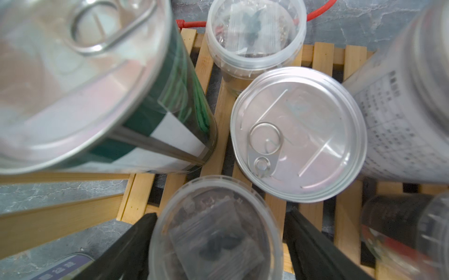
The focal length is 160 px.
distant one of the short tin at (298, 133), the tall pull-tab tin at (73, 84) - The short tin
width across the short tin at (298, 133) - 7.7 centimetres
